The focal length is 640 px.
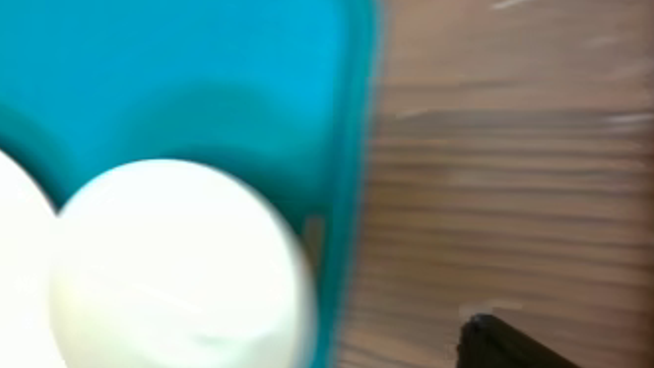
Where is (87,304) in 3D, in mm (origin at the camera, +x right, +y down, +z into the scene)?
(-109, 56, 285)

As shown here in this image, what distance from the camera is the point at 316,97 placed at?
300 millimetres

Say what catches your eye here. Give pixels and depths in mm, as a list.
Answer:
- green bowl (180, 304): 293 mm

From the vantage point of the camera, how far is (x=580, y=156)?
0.961ft

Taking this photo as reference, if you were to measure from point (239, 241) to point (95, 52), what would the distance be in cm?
12.9

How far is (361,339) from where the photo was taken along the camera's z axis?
0.31 m

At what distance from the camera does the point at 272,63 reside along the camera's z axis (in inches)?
11.88

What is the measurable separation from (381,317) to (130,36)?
0.597ft

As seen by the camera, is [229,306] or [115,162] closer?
[229,306]

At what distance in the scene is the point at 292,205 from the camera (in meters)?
0.31

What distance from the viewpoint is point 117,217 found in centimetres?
27.7

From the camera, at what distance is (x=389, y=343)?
310mm

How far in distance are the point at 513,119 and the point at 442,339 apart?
102mm

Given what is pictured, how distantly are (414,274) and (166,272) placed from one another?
4.41 inches

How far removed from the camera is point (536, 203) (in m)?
0.30

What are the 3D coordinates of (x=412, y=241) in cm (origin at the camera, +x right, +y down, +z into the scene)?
(3.7, 2.5, 30.4)

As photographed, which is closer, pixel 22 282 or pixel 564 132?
pixel 564 132
